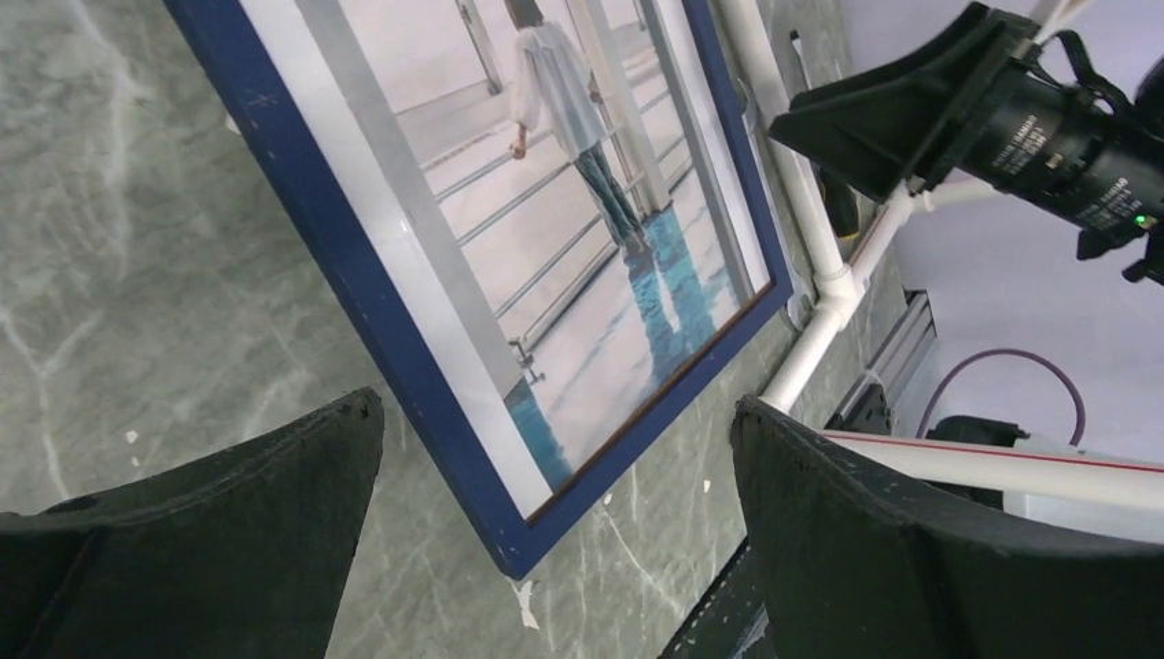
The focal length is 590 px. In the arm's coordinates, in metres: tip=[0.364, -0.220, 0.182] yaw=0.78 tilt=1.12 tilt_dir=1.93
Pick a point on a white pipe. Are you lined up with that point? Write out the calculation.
White pipe: pixel (1113, 481)
Spot straight below the gripper: (334, 388)
Gap right in the image ≈ 0.339 m
Gap up in the image ≈ -0.046 m
Image right, in the arm's axes = (cos(yaw), sin(yaw)) = (cos(0.78), sin(0.78)) = (0.711, 0.703)
Image up, in the arm's axes = (-sin(yaw), cos(yaw)) = (-0.703, 0.711)
Move = gap right × image right + gap up × image up = 0.339 × (0.711, 0.703) + (-0.046) × (-0.703, 0.711) = (0.273, 0.206) m
Goal = tip + move = (0.364, -0.220) + (0.273, 0.206) = (0.637, -0.014) m
Length of the move = √(0.273² + 0.206²) = 0.342 m
Lined up (within 0.02 m)? 0.342 ≥ 0.02, so no
